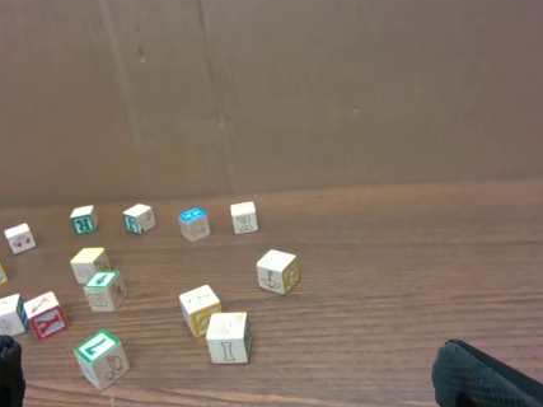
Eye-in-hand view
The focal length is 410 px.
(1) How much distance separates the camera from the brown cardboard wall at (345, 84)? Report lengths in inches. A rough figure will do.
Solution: 22 in.
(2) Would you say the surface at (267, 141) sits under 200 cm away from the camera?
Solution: Yes.
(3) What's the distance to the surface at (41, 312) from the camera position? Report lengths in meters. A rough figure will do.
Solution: 0.38 m.
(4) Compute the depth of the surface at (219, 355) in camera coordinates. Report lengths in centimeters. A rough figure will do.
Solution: 33 cm.
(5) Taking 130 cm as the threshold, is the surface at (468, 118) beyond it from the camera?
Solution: No.
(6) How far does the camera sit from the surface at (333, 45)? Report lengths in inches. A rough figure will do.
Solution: 22 in.
